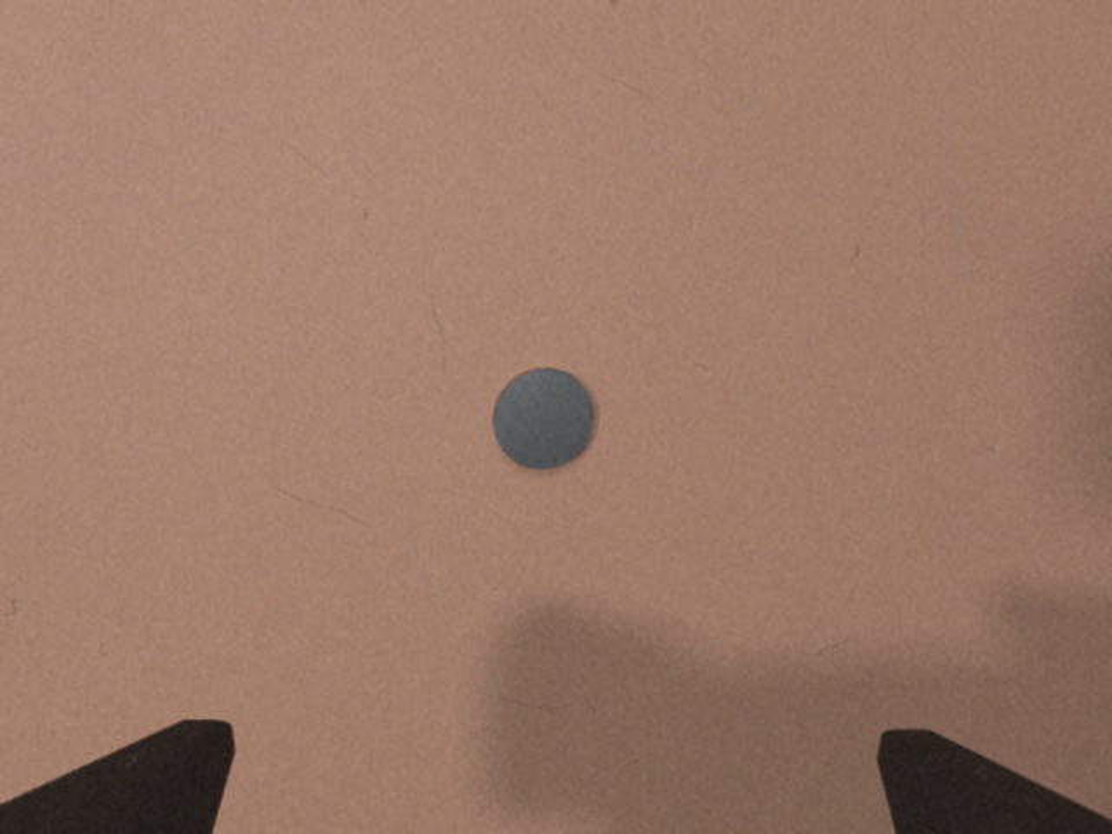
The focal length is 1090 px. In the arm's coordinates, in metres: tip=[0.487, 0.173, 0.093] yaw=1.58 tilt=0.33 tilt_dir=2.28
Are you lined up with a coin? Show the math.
Coin: pixel (542, 417)
Spot straight below the gripper: (446, 509)
Gap right in the image: about 0.017 m
Gap up in the image: about 0.016 m
Image right, in the arm's axes = (cos(yaw), sin(yaw)) = (cos(1.58), sin(1.58)) = (-0.009, 1.000)
Image up, in the arm's axes = (-sin(yaw), cos(yaw)) = (-1.000, -0.009)
Move = gap right * image right + gap up * image up = 0.017 * (-0.009, 1.000) + 0.016 * (-1.000, -0.009) = (-0.016, 0.017) m
Goal = tip + move = (0.487, 0.173) + (-0.016, 0.017) = (0.471, 0.190) m
Length of the move = sqrt((-0.016)^2 + 0.017^2) = 0.023 m
Lined up (within 0.02 m)? 0.023 >= 0.02, so no
